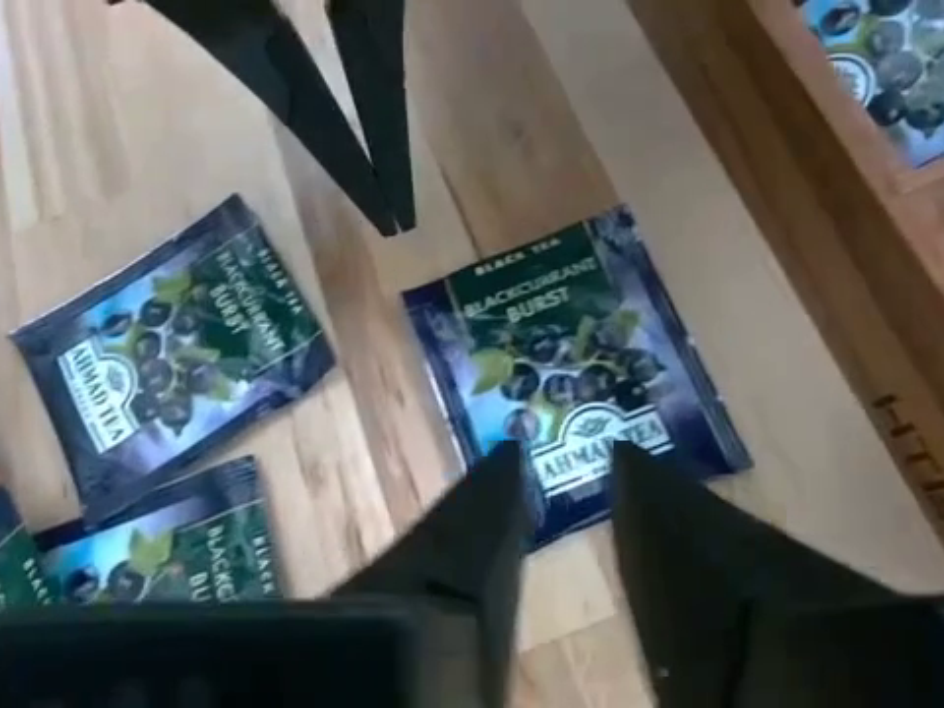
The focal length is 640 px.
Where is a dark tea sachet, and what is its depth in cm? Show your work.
Position in the image: (185, 347)
Edge pixels: (55, 429), (292, 281)
Span in the image = √((292 - 55)² + (429 - 281)²) = 279 px
Actual span ≈ 7.4 cm
Depth = focal length · actual span / span in the image = 640 · 7.4 / 279 = 17.0 cm
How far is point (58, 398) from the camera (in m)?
0.173
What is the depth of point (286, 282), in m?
0.179
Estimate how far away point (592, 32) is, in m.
0.199
